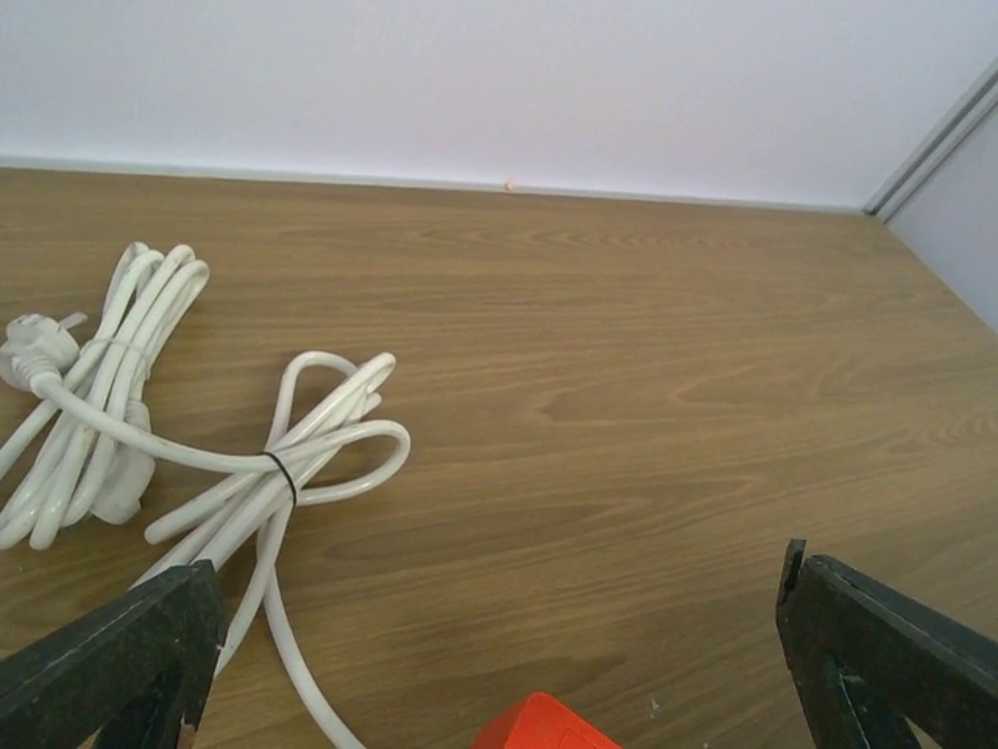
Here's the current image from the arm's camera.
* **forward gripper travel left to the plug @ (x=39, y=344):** 18 cm
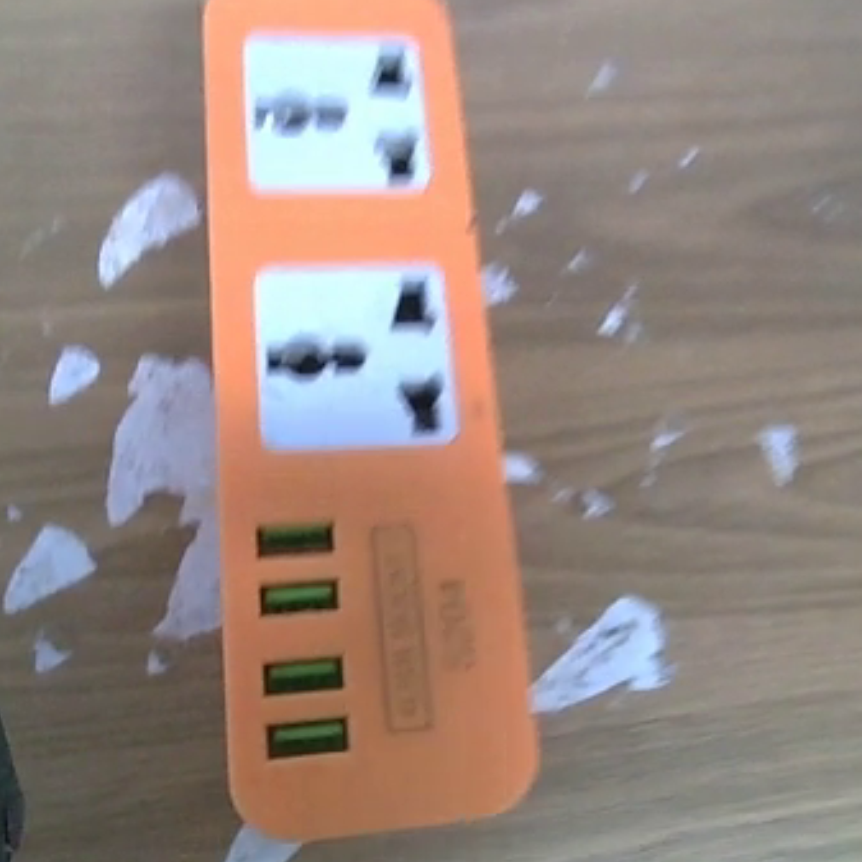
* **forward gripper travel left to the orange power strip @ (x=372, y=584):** 7 cm
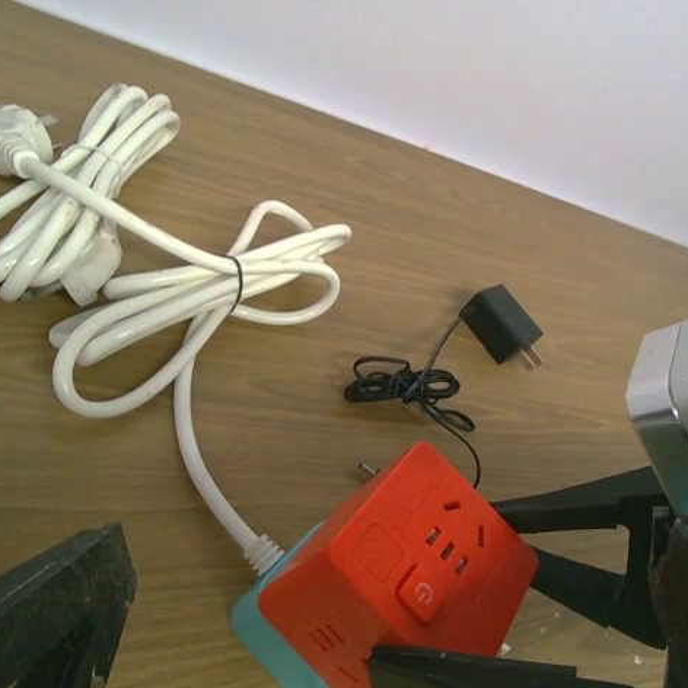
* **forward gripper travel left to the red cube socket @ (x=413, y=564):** 5 cm
